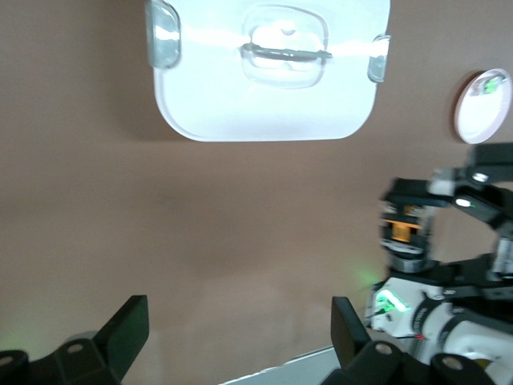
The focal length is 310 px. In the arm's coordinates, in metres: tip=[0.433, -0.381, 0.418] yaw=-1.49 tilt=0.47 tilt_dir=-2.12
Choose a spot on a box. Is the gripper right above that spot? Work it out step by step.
Box: at (264, 80)
Spot straight below the gripper: (158, 155)
Gap right in the picture ≈ 0.133 m
Gap up in the picture ≈ 0.115 m
Picture right, in the arm's axes = (cos(yaw), sin(yaw)) = (cos(-1.49), sin(-1.49)) = (0.081, -0.997)
Picture up, in the arm's axes = (-sin(yaw), cos(yaw)) = (0.997, 0.081)
Move = gap right × picture right + gap up × picture up = 0.133 × (0.081, -0.997) + 0.115 × (0.997, 0.081) = (0.125, -0.123) m
New position = tip + move = (0.433, -0.381) + (0.125, -0.123) = (0.558, -0.504) m
Length of the move = √(0.125² + (-0.123)²) = 0.175 m
Lined up (within 0.02 m)? 0.175 ≥ 0.02, so no
